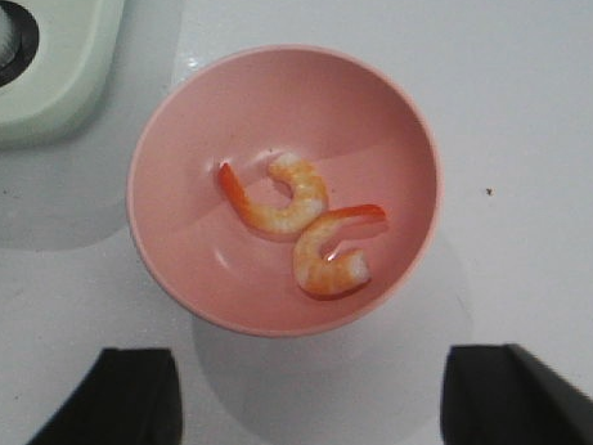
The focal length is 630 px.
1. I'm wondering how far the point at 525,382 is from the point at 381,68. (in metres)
around 0.280 metres
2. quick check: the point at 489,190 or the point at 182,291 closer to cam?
the point at 182,291
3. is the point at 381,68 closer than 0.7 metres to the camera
yep
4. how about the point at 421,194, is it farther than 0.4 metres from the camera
nope
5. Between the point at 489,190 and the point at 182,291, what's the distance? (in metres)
around 0.165 metres
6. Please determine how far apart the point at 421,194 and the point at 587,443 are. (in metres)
around 0.204 metres
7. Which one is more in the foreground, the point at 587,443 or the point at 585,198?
the point at 587,443
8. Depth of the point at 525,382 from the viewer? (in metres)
around 0.096 metres
